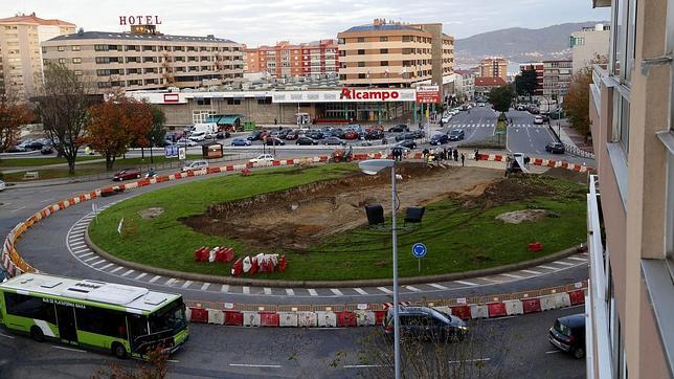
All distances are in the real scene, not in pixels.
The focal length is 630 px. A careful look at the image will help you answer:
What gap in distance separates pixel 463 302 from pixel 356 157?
35.1 metres

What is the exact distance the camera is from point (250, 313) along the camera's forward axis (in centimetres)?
2119

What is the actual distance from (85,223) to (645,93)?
125ft

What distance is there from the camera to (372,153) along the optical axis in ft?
199

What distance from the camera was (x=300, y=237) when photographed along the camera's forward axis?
102ft

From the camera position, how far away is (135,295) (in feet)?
64.2

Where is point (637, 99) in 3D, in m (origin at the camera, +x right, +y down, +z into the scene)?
(1.40, -0.42, 2.96)

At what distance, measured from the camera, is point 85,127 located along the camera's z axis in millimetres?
56844

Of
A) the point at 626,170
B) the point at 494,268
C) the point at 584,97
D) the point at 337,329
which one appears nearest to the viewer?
the point at 626,170

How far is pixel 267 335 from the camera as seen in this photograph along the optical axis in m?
20.2

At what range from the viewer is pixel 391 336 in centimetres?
1853

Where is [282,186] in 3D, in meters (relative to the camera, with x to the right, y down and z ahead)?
(-3.65, -0.17, 42.19)

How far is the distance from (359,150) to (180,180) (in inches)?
785

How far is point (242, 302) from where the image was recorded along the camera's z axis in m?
23.5

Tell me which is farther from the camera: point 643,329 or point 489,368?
point 489,368

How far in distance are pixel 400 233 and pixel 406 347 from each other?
616 inches

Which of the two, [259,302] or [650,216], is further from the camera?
[259,302]

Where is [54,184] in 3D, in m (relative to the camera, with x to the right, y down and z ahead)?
(-22.87, -0.38, 51.47)

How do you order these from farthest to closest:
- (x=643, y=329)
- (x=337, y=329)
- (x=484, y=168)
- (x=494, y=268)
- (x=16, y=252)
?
(x=484, y=168), (x=16, y=252), (x=494, y=268), (x=337, y=329), (x=643, y=329)

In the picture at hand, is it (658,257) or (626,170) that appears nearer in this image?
(658,257)

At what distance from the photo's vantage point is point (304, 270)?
1013 inches

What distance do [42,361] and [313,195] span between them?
23.9 metres

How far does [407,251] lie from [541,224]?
7.30m
